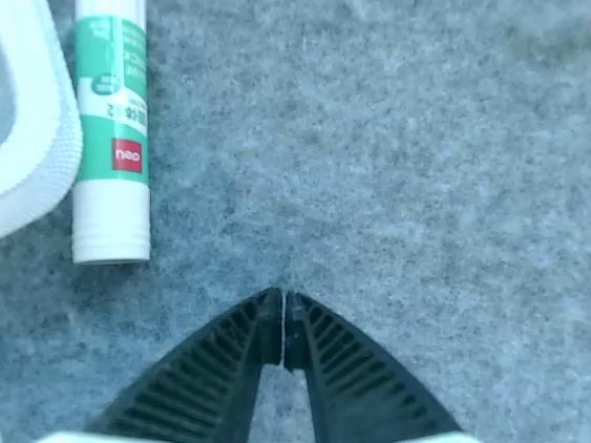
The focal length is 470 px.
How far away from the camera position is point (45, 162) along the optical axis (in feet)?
0.366

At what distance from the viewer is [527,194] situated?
0.134 metres

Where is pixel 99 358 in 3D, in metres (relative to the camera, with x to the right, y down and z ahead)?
(-0.055, 0.039, 0.137)

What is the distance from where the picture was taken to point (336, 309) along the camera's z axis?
0.134m

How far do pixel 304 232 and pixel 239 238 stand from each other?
0.019 metres

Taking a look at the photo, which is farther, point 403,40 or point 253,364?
point 403,40

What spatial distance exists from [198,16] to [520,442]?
0.509 ft

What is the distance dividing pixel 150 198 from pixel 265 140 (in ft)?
0.126

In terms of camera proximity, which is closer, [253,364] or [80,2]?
[253,364]

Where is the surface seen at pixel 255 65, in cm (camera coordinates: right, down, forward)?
(-1.2, -4.8, 14.6)

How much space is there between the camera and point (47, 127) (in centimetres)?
11.1

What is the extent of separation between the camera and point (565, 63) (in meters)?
0.139

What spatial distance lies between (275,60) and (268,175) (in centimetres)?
3.7

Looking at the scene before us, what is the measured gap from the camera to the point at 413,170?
138 millimetres

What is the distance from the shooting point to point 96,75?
0.431ft

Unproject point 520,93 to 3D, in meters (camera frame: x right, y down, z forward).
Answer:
(0.067, -0.038, 0.139)

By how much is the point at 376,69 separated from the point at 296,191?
4.5 cm

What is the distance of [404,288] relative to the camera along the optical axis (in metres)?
0.133

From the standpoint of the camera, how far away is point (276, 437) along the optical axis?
0.129m

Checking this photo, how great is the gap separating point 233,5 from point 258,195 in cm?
6.2

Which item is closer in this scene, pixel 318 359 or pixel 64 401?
pixel 318 359
